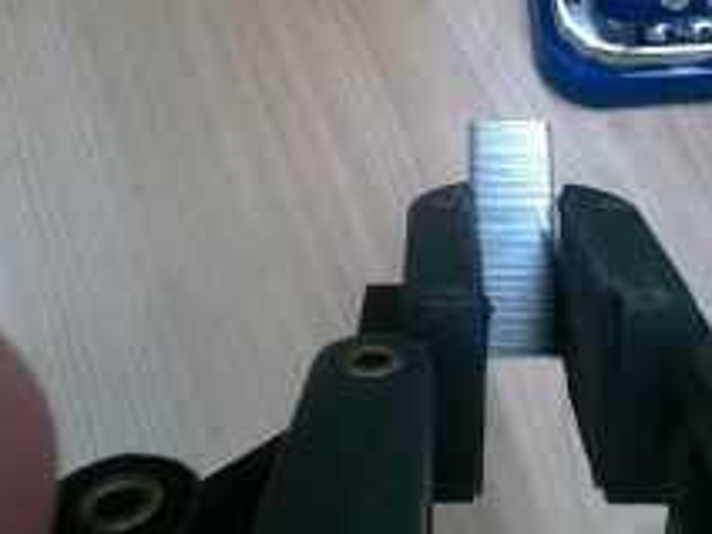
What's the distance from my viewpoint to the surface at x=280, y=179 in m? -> I'd say 0.167 m.
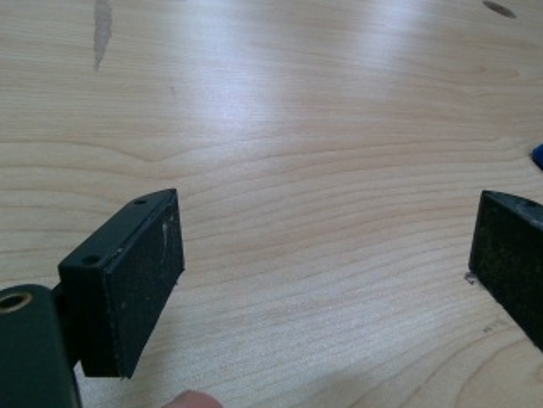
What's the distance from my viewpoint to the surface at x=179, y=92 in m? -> I'd say 0.187 m.
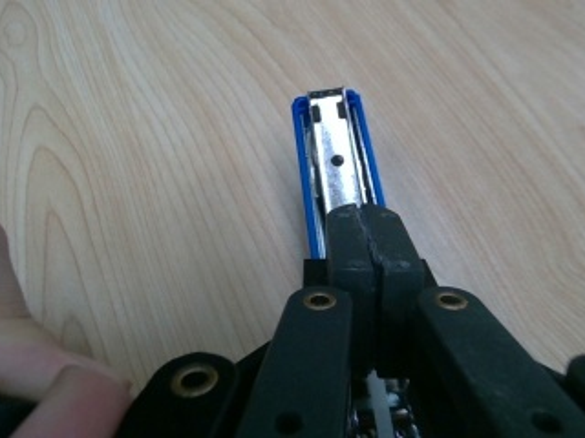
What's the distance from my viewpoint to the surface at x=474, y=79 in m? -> I'd say 0.187 m.
